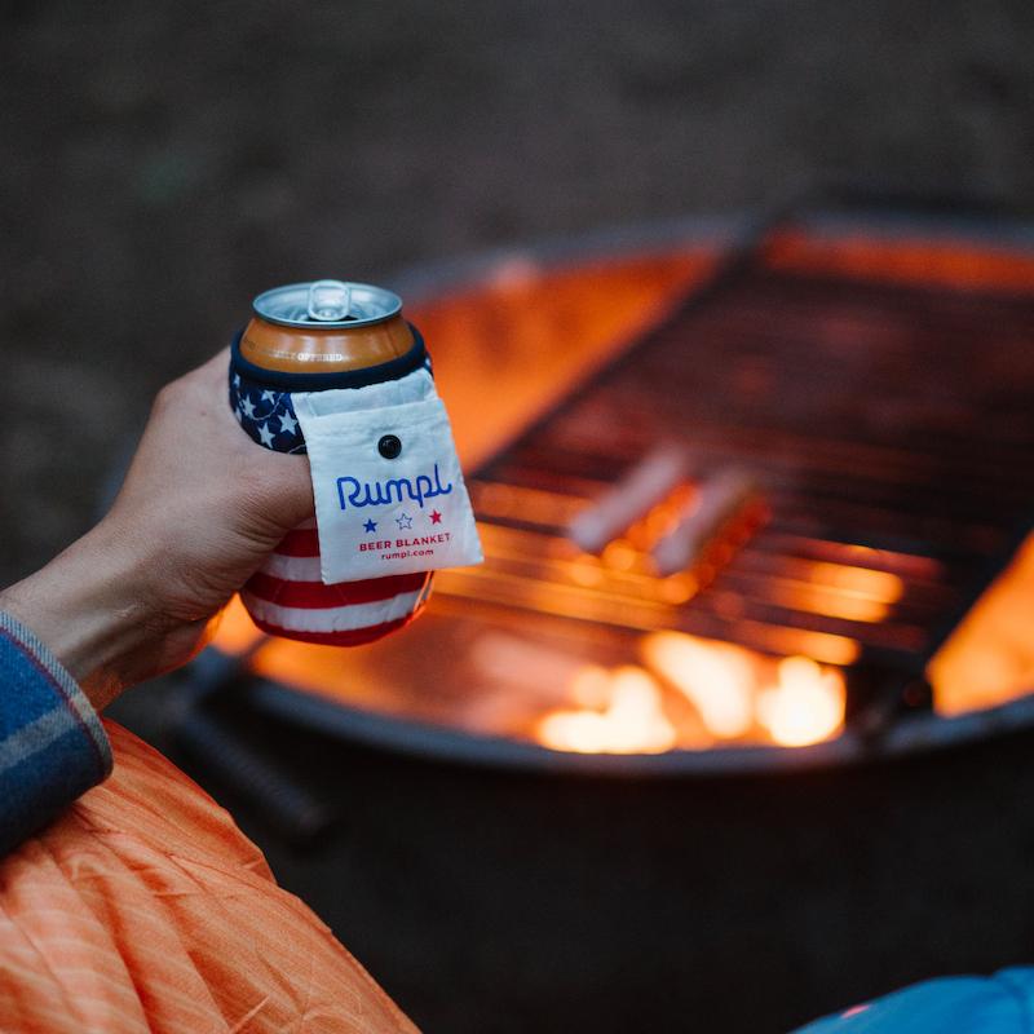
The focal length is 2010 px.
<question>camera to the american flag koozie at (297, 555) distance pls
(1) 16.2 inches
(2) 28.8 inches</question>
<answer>(2) 28.8 inches</answer>
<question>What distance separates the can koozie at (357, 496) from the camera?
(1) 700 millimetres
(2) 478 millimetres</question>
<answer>(1) 700 millimetres</answer>
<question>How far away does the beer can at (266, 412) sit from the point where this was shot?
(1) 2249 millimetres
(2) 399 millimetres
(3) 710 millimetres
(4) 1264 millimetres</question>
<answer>(3) 710 millimetres</answer>
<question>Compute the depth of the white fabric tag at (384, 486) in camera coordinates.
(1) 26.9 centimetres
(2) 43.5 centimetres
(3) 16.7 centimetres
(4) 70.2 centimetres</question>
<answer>(4) 70.2 centimetres</answer>
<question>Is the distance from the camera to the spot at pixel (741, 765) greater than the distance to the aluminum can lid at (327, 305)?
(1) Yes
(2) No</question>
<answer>(1) Yes</answer>
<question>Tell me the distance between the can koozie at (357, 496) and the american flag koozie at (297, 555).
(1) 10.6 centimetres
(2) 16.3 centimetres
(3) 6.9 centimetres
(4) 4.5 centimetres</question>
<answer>(4) 4.5 centimetres</answer>
